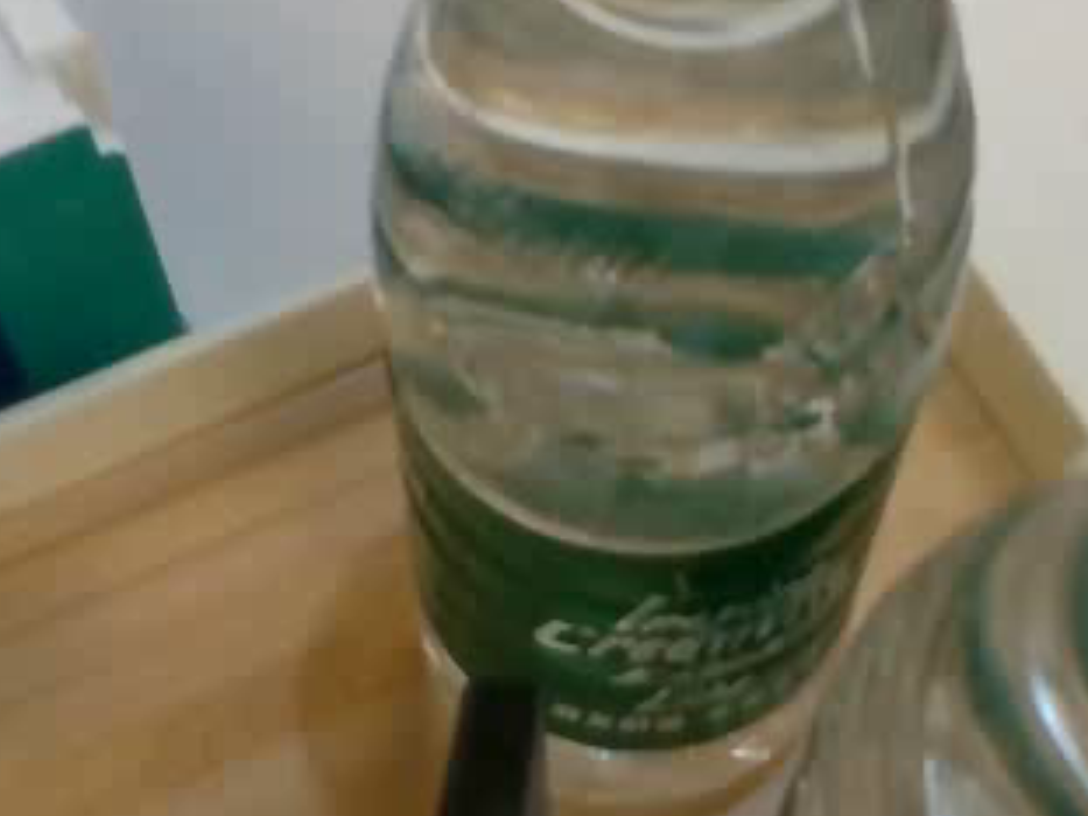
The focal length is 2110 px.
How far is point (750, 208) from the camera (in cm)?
17.5
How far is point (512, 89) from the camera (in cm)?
17.1
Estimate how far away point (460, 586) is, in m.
0.248
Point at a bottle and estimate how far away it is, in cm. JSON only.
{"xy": [673, 183], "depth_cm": 17.2}
